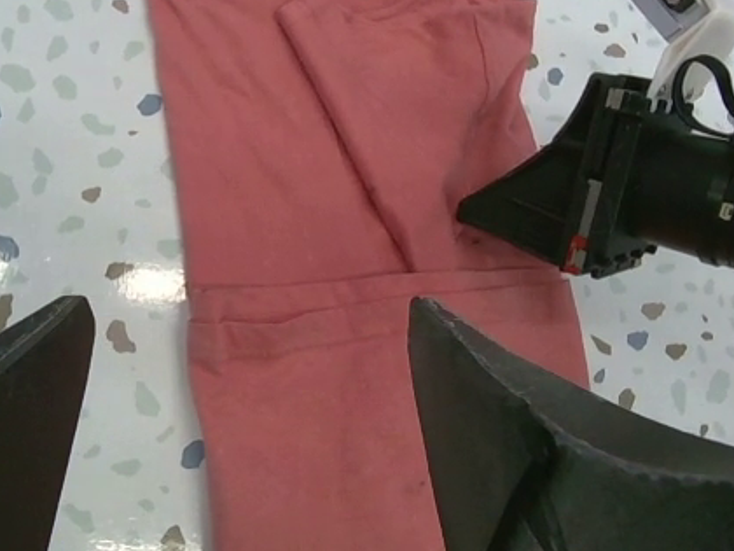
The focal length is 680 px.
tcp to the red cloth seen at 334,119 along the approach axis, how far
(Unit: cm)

About 23.9cm along the axis.

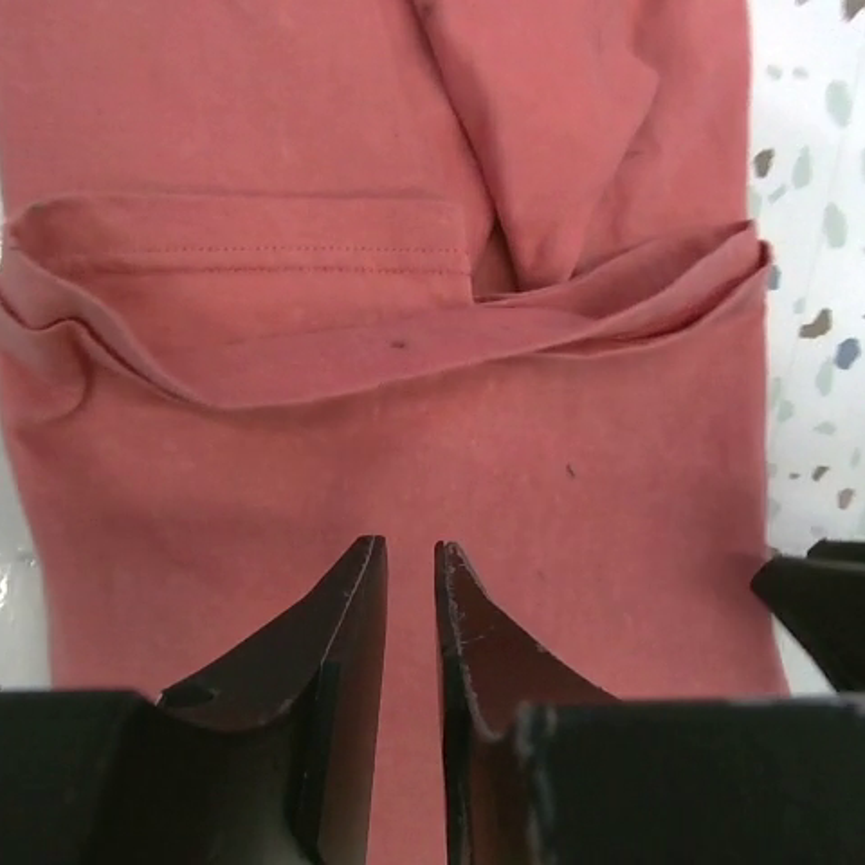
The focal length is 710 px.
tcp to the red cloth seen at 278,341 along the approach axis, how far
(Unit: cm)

About 7.5cm along the axis.

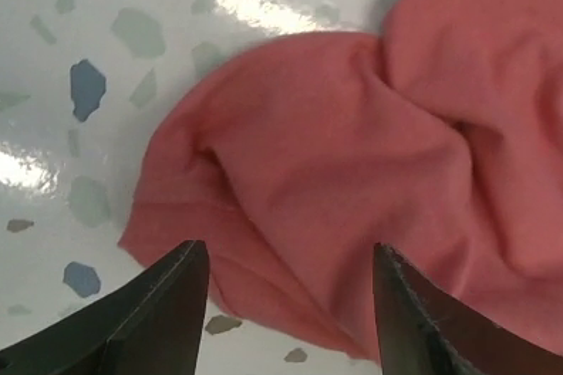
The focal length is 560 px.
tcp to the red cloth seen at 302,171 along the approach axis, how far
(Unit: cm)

About 5.4cm along the axis.

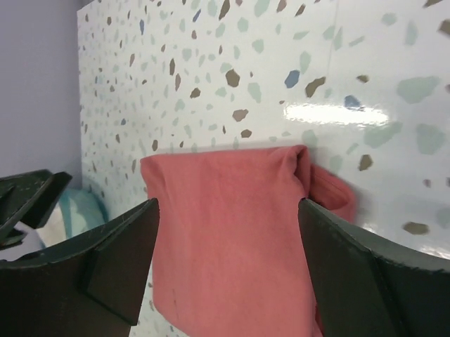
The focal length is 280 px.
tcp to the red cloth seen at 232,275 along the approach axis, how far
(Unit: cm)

About 1.4cm along the axis.

